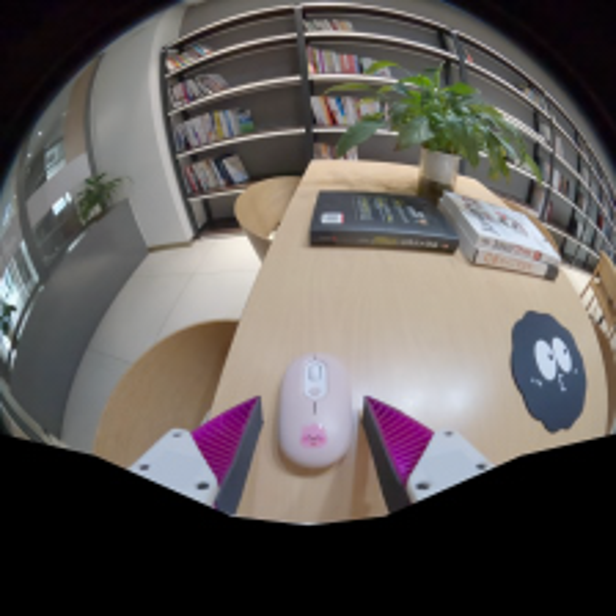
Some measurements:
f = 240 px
closest between the surface at (204, 182) and the surface at (369, 369) = The surface at (369, 369).
the surface at (182, 210) observed depth = 5.9ft.
the surface at (268, 155) distance from lens = 5.6ft.
estimated depth of the surface at (144, 262) = 6.4ft.
the surface at (413, 449) range from camera = 0.3ft.
the surface at (160, 405) depth (from camera) = 0.9ft.
